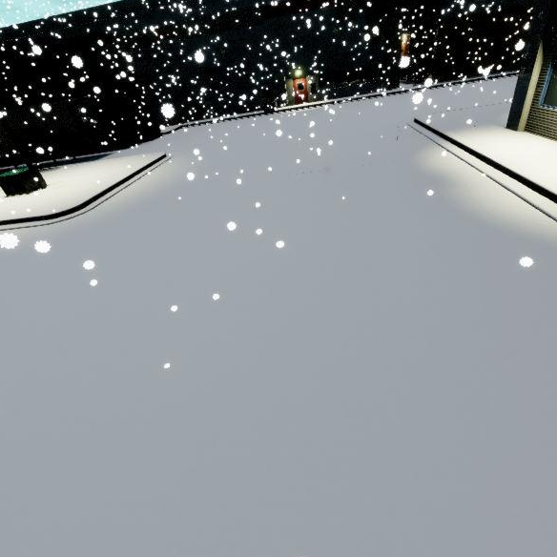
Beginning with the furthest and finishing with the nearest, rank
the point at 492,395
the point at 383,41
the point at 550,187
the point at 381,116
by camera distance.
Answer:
the point at 383,41
the point at 381,116
the point at 550,187
the point at 492,395

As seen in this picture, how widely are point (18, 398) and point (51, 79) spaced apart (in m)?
30.7

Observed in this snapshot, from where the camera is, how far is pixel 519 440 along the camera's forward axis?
309 cm

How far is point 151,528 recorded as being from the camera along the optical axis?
9.89 feet

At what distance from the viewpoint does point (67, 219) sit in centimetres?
1234

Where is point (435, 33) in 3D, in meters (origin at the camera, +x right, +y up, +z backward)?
(15.41, 23.91, -30.20)

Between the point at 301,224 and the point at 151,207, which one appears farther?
the point at 151,207

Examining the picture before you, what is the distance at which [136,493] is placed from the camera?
10.8ft

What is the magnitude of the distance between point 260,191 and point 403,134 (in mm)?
9113

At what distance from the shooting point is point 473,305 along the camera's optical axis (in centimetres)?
483

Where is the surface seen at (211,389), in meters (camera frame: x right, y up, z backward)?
(-0.95, -1.58, -4.30)

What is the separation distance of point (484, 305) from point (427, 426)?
249cm

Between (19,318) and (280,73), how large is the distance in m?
34.6

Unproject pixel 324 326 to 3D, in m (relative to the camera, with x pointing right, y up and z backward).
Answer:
(0.77, -0.80, -4.97)

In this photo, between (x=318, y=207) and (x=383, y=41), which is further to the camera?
(x=383, y=41)

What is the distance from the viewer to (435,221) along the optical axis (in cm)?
739

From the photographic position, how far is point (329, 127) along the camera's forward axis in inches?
818

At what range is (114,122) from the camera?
85.3ft

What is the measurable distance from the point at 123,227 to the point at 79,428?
25.8 ft

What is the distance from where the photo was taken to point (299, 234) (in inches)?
315

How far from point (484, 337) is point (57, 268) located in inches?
398

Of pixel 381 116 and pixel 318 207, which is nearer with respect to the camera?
pixel 318 207

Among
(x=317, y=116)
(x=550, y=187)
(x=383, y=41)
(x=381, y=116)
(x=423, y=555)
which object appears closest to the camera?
(x=423, y=555)
